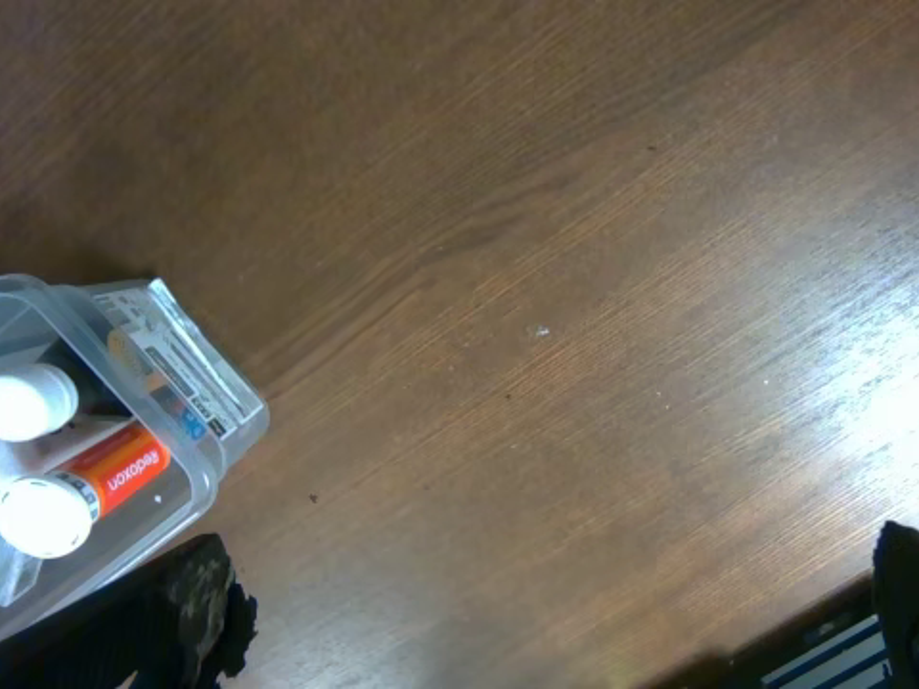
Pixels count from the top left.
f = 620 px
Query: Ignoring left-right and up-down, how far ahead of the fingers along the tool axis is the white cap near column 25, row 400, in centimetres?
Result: 14.6
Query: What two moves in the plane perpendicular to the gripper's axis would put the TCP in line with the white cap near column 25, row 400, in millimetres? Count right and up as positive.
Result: -207, -56
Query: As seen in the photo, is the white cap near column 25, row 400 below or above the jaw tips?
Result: above
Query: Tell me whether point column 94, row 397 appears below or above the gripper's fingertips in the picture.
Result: above
